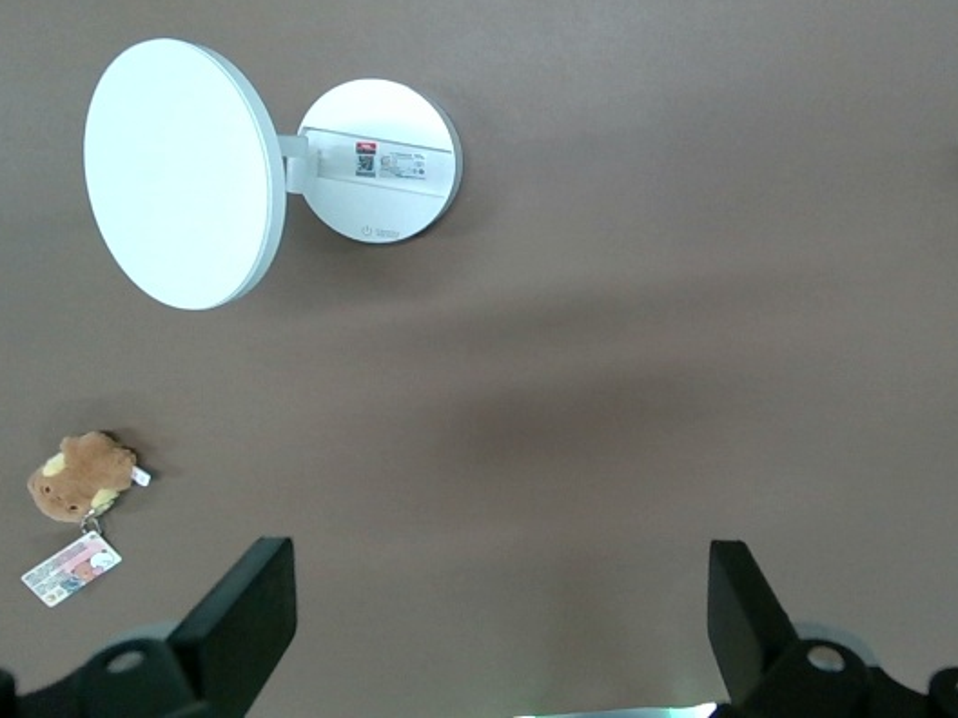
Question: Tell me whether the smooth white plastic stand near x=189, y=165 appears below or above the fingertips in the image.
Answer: Above

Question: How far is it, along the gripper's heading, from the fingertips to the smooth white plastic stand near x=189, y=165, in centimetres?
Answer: About 14.6 centimeters

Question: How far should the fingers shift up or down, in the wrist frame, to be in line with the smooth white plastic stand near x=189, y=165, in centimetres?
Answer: Up by 10.4 centimeters

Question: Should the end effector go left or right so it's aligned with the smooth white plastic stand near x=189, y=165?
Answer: Left

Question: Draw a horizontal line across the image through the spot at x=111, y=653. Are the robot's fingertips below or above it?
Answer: Above

